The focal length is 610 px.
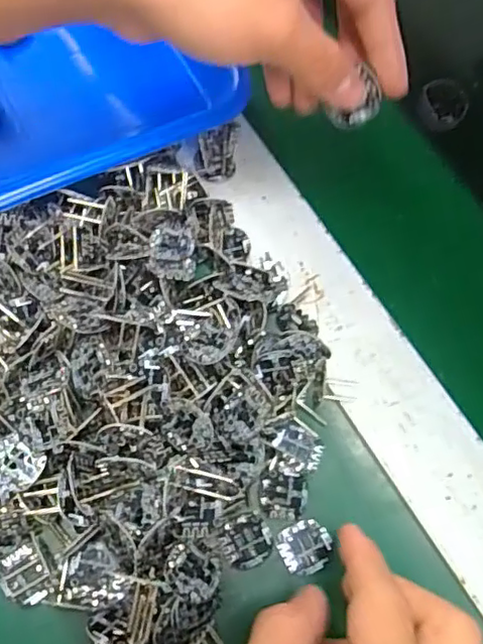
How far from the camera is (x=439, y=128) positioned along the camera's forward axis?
386 mm

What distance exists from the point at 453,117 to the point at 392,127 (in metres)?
0.035

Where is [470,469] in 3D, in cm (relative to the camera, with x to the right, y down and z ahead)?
(10.8, 7.0, 30.5)

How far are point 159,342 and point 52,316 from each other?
0.051 meters

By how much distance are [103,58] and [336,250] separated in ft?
0.602

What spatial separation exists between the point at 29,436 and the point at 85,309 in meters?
0.062

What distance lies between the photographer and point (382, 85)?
11.17 inches

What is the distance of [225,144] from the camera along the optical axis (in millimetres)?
346

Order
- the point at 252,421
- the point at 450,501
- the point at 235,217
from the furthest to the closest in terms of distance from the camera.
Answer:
1. the point at 235,217
2. the point at 450,501
3. the point at 252,421

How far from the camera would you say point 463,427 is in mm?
312

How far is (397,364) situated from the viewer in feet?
1.050

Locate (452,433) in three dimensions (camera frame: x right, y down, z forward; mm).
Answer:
(101, 54, 310)

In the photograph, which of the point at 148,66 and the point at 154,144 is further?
the point at 148,66

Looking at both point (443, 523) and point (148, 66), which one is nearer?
point (443, 523)

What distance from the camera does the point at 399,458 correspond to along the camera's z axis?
0.993ft

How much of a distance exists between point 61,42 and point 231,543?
0.301 meters

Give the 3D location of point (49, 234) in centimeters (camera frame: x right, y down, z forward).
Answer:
(-9.3, -4.3, 29.1)

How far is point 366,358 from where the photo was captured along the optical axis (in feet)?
1.046

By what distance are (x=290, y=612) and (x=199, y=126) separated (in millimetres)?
236

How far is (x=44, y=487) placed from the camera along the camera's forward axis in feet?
0.843

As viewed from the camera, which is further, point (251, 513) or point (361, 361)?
point (361, 361)

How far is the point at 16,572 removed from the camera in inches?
10.27

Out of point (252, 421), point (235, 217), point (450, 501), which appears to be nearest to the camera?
point (252, 421)
